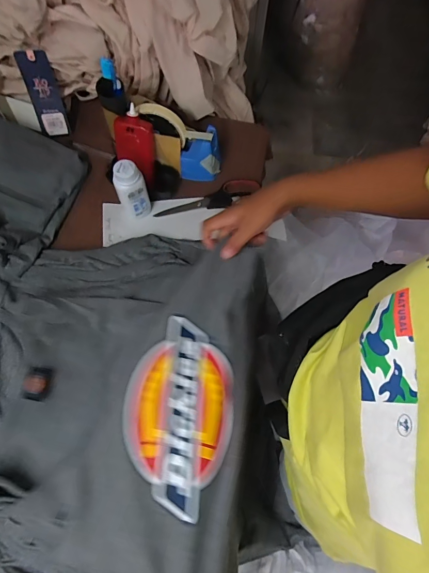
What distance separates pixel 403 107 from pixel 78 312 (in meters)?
1.988

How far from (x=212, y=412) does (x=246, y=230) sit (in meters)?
0.241

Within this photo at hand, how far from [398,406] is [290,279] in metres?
0.559

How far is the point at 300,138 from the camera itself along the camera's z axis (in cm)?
160.9

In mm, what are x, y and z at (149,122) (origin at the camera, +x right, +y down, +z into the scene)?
(-98, -244, 521)

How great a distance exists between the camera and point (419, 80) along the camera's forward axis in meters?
1.749

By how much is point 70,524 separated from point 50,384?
0.167 metres

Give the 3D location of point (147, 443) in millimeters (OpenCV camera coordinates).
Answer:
(-82, 191, 390)

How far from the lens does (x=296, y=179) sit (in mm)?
433

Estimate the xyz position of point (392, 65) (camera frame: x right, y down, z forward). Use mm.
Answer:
(877, -1078, 1724)

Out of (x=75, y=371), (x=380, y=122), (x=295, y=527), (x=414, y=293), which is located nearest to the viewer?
(x=414, y=293)

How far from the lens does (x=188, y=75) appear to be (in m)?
0.564

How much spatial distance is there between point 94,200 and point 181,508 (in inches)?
18.78

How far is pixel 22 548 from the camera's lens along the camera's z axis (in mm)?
375

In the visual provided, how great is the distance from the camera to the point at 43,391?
428 mm

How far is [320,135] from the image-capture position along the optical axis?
1626 mm

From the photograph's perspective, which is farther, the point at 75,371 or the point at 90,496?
the point at 75,371

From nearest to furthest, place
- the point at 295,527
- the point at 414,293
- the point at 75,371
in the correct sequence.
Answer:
the point at 414,293
the point at 75,371
the point at 295,527

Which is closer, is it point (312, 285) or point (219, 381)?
point (219, 381)

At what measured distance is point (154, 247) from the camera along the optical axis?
0.527 meters

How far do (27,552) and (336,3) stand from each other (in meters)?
1.846

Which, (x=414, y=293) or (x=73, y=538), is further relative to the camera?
(x=73, y=538)

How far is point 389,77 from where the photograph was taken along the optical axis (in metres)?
1.727
